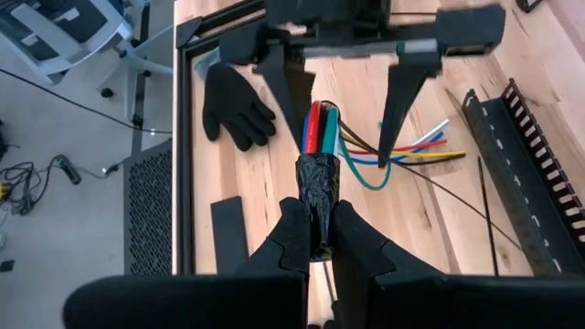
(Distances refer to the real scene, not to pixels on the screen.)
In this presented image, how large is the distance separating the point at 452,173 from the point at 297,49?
28.0 centimetres

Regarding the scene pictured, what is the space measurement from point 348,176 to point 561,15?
37.0 cm

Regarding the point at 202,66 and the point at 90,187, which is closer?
the point at 202,66

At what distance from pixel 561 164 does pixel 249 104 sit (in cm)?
43.4

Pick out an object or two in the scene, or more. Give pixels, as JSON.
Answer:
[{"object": "cables", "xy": [319, 128]}]

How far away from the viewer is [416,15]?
1.567 feet

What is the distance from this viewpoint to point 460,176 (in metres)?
0.381

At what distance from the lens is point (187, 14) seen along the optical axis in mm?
650

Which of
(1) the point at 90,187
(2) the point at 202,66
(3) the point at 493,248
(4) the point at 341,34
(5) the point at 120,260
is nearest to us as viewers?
(4) the point at 341,34

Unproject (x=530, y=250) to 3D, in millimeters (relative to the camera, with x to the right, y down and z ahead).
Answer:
(268, 95, 333)

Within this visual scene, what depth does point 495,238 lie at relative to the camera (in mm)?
347

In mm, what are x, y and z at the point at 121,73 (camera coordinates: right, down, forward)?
(-1141, -618, 1927)

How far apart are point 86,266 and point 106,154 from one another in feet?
2.121

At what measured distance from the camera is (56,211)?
1781 millimetres

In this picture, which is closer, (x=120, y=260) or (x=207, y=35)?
(x=207, y=35)

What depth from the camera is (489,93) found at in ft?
1.324

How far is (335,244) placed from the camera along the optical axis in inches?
3.48

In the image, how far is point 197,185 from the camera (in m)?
0.498
